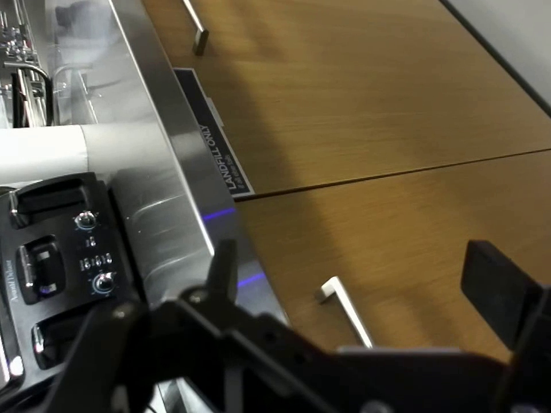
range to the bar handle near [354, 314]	0.33 m.
